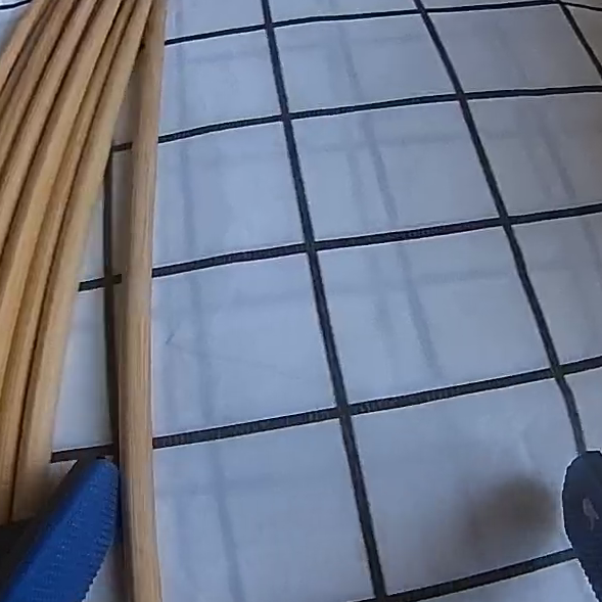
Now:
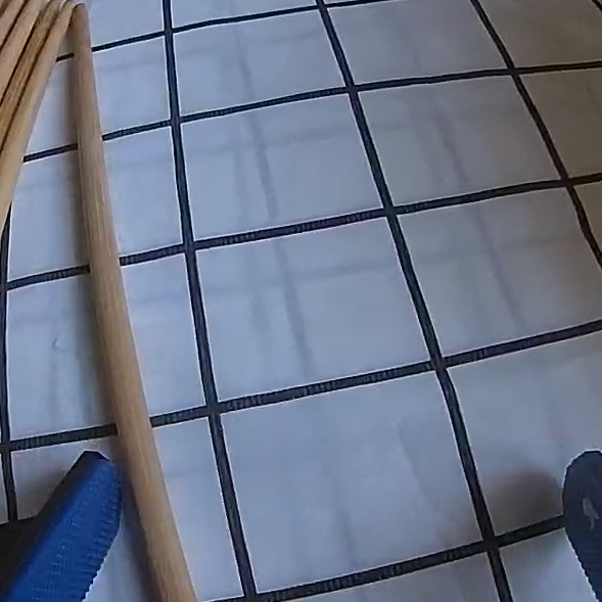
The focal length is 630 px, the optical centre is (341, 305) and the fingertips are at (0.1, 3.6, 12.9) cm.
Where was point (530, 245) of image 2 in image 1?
out of view
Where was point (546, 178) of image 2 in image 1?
out of view
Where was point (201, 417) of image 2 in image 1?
[328, 419]
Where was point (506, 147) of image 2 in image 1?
out of view
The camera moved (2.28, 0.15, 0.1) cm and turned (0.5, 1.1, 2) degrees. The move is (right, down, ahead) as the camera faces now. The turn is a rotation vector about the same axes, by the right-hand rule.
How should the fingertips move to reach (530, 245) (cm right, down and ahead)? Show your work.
Match in image 1: out of view, so can't triangulate
Estimated depth ≈ 13.5 cm
Right of the camera ≈ 4.2 cm
Down from the camera ≈ -1.3 cm
From the fingertips = (right, down, depth) − fingertips = (4.2, -1.3, 13.5) − (0.1, 3.6, 12.9) = (4.1, -4.9, 0.6) cm
Would closing now pinch that exact spot? no
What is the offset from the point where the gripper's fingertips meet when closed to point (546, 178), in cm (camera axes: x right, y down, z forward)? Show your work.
Match in image 1: out of view, so can't triangulate
Estimated depth ≈ 14.3 cm
Right of the camera ≈ 4.9 cm
Down from the camera ≈ -3.0 cm
From the fingertips = (right, down, depth) − fingertips = (4.9, -3.0, 14.3) − (0.1, 3.6, 12.9) = (4.8, -6.6, 1.4) cm
Would closing now pinch that exact spot? no
